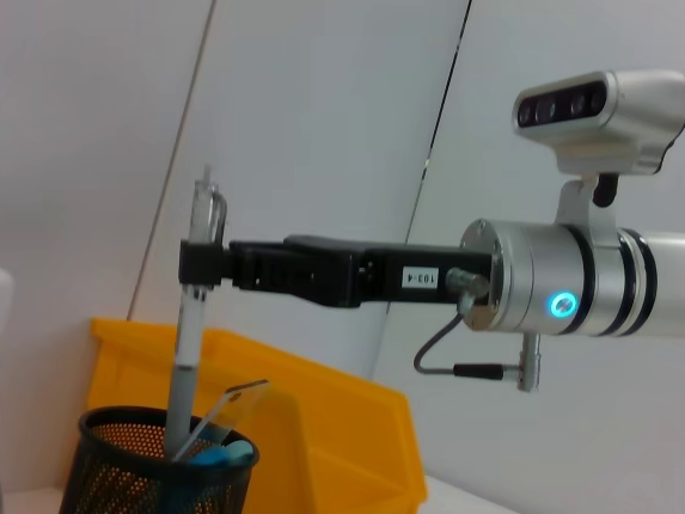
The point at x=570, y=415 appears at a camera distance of 77.5 cm.
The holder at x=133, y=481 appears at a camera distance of 30.1 cm.
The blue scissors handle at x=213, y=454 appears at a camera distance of 31.6 cm.
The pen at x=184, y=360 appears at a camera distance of 35.5 cm.
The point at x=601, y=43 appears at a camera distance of 80.8 cm.
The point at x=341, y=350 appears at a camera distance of 81.9 cm.
